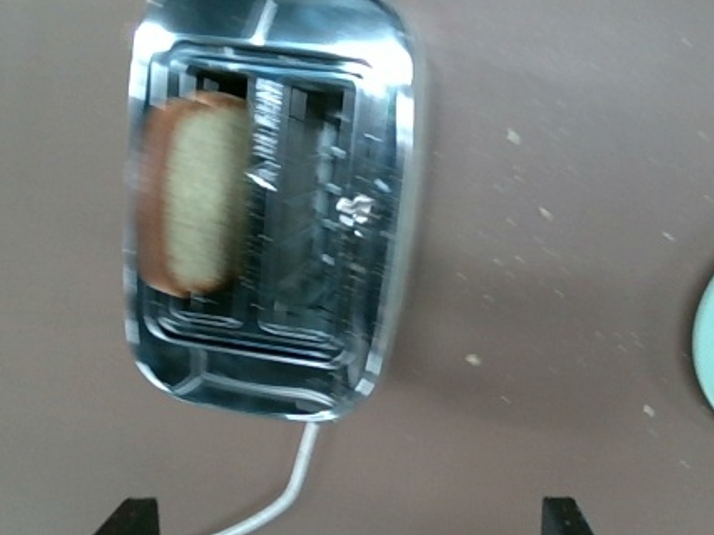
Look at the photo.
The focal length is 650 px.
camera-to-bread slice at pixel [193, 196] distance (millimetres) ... 329
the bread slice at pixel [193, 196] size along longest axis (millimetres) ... 104
